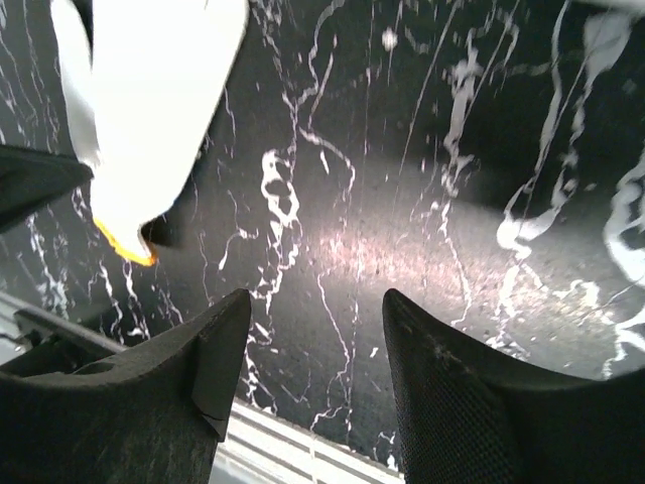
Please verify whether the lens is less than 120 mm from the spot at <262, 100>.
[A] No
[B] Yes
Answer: [A] No
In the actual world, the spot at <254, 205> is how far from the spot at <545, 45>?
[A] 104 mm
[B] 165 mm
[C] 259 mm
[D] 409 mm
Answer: [B] 165 mm
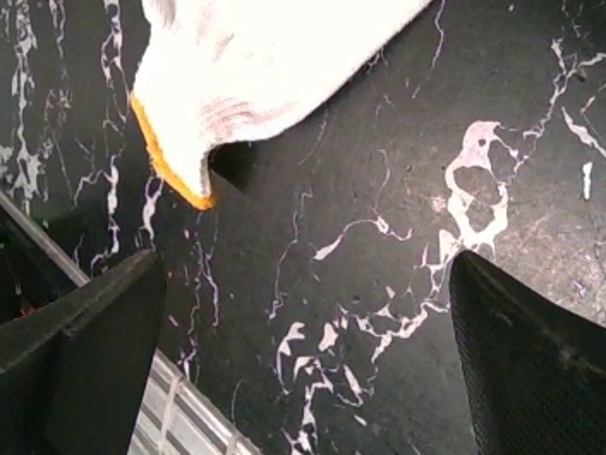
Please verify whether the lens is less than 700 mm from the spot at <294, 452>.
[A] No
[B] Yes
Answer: [B] Yes
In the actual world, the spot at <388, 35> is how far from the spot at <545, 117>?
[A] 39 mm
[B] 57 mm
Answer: [B] 57 mm
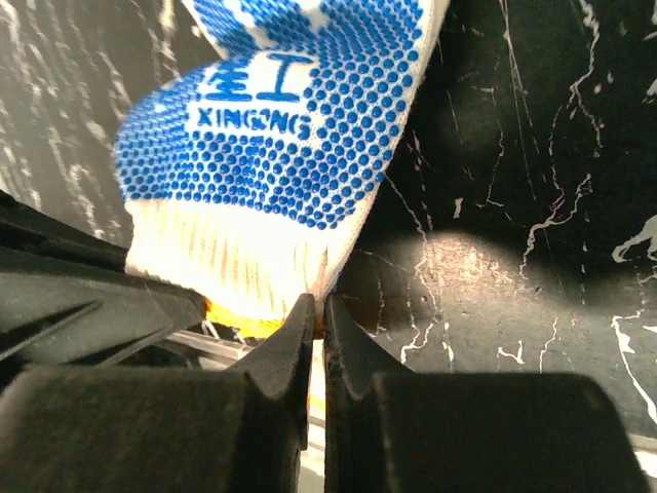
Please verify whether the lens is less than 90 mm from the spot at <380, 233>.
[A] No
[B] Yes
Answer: [A] No
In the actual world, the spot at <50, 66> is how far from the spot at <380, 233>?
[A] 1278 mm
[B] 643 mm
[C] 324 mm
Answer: [C] 324 mm
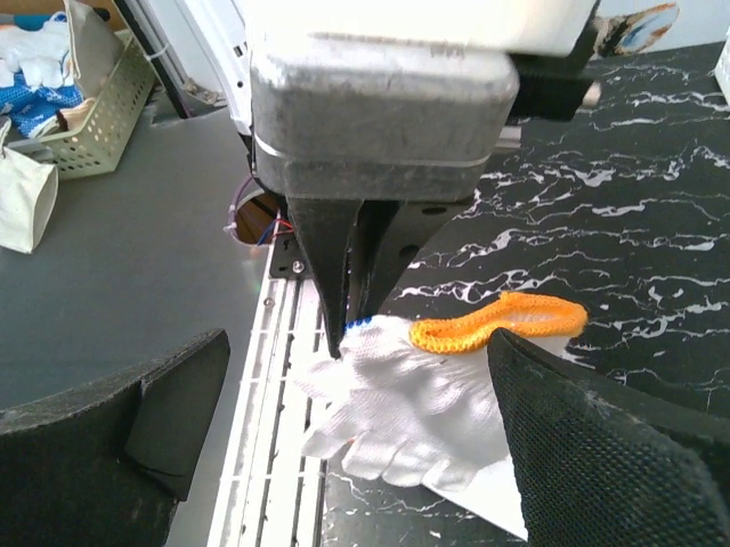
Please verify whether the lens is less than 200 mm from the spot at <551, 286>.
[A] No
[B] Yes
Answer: [A] No
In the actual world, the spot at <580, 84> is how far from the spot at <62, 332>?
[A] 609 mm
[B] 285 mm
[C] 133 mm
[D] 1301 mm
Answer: [A] 609 mm
